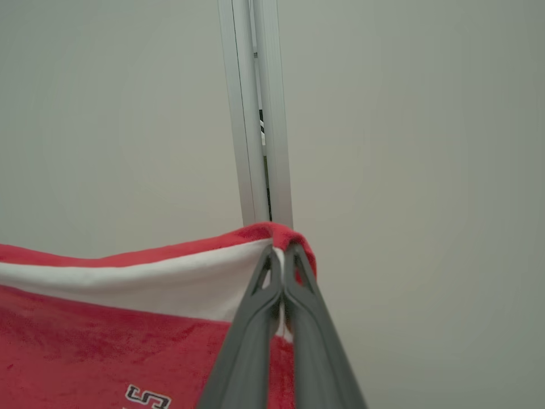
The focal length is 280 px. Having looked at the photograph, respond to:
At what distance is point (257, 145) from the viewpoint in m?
0.35

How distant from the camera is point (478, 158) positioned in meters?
0.28

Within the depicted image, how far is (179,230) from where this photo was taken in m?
0.38

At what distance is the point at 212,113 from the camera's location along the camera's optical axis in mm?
353

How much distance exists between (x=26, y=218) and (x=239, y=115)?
384 millimetres

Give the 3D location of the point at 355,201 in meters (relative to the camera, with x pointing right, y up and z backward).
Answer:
(0.094, 0.003, -0.321)

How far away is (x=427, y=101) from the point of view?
0.29m

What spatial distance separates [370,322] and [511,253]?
16.9 centimetres

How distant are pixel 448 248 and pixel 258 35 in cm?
33.5

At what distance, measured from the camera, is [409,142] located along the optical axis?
0.30 meters

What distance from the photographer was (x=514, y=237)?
28.0 cm

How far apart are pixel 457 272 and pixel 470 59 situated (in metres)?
0.22

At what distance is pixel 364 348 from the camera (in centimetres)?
34.2

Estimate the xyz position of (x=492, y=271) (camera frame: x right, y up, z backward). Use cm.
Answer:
(23.5, -7.2, -29.0)

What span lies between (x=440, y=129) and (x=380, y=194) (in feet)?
0.30

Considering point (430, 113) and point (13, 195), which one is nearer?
point (430, 113)

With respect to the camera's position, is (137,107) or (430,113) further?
(137,107)

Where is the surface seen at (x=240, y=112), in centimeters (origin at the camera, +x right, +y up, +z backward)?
(-4.0, 11.4, -34.8)

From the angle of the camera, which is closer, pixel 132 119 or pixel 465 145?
pixel 465 145

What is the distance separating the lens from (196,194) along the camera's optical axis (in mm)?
370

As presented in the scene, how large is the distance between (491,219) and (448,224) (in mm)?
41
